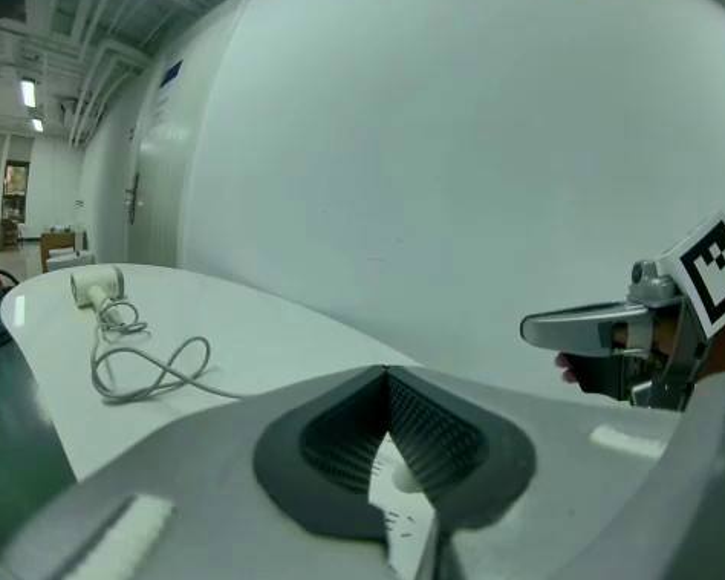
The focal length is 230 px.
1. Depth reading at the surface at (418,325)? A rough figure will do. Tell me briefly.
Depth: 49 cm.
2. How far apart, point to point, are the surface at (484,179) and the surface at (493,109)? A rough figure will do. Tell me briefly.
15 cm
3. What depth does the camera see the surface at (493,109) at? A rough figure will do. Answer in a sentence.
The camera is 33 cm from the surface at (493,109).
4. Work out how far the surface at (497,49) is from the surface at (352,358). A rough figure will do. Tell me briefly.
Looks like 71 cm.
